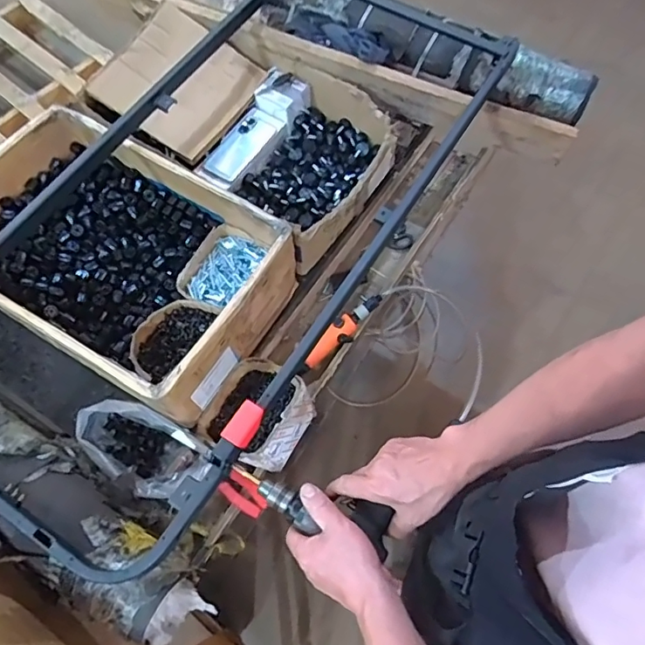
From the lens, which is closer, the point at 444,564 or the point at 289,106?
the point at 444,564

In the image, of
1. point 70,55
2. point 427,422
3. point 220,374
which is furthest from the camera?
point 70,55

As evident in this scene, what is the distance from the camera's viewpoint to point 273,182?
1.04 metres

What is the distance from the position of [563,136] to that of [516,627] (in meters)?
0.84

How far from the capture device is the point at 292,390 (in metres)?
0.87

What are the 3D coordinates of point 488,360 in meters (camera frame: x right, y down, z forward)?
(0.506, 0.118, 1.547)

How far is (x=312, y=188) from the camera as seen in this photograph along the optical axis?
3.391 ft

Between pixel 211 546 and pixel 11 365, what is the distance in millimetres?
492

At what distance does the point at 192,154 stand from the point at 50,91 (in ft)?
4.50

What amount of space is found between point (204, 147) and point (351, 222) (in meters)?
0.33

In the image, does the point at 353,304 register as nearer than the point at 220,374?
No

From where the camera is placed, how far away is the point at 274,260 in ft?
2.72

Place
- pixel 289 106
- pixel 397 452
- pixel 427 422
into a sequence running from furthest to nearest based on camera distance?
pixel 427 422
pixel 289 106
pixel 397 452

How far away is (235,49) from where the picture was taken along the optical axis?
1.08 m

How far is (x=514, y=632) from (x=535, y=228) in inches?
66.13

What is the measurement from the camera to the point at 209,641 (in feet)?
3.79

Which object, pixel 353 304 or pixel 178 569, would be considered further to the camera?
pixel 353 304

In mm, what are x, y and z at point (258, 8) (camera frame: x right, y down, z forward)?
(-136, -671, 1119)

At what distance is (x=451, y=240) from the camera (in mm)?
1803

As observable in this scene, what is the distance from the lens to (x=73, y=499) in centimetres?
67.5

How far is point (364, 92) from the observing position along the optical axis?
994 millimetres

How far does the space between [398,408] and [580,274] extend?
95.2 cm

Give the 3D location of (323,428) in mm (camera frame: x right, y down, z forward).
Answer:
(3, 326, 1571)
